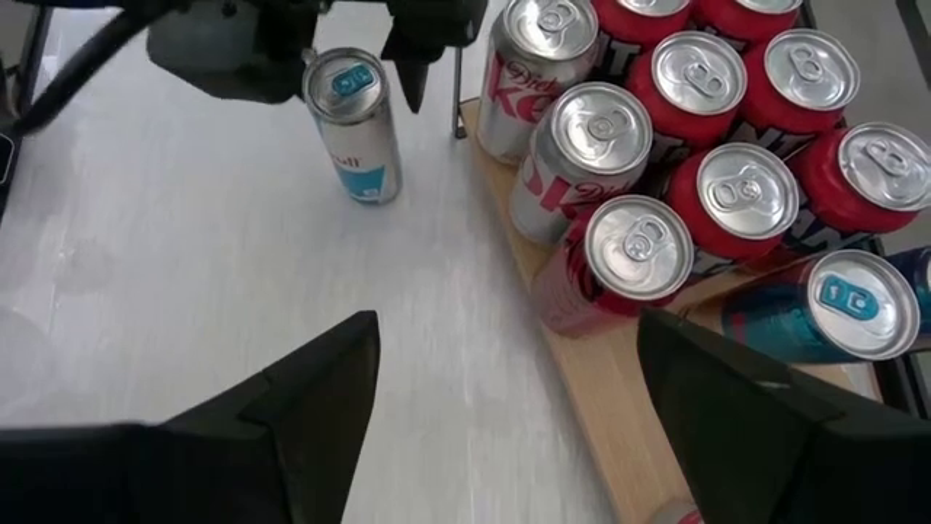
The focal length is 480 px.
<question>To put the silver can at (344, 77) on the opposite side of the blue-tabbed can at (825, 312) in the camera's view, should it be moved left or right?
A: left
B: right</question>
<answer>B</answer>
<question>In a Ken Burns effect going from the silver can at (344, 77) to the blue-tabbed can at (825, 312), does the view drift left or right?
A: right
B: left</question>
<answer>A</answer>
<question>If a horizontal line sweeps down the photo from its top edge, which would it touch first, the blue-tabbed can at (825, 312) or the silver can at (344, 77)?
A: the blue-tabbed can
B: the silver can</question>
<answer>B</answer>
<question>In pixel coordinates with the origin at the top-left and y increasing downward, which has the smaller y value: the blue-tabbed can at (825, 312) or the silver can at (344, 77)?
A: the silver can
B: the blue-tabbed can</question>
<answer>A</answer>
